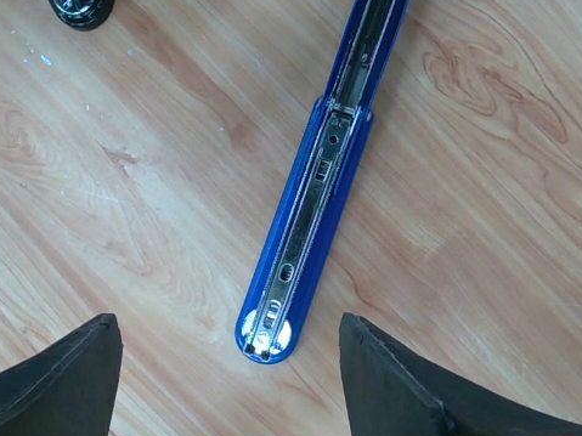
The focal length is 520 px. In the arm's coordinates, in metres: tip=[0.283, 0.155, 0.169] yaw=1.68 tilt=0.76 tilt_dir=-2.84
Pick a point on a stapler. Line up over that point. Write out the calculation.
Stapler: pixel (303, 237)
Where the gripper would land: (266, 264)
Gap right in the picture ≈ 0.020 m
Gap up in the picture ≈ 0.015 m
Picture right, in the arm's axes = (cos(yaw), sin(yaw)) = (cos(1.68), sin(1.68)) = (-0.109, 0.994)
Picture up, in the arm's axes = (-sin(yaw), cos(yaw)) = (-0.994, -0.109)
Move = gap right × picture right + gap up × picture up = 0.020 × (-0.109, 0.994) + 0.015 × (-0.994, -0.109) = (-0.017, 0.018) m
New position = tip + move = (0.283, 0.155) + (-0.017, 0.018) = (0.266, 0.173) m
Length of the move = √((-0.017)² + 0.018²) = 0.025 m
Lined up to begin with (within 0.02 m)? 0.025 ≥ 0.02, so no
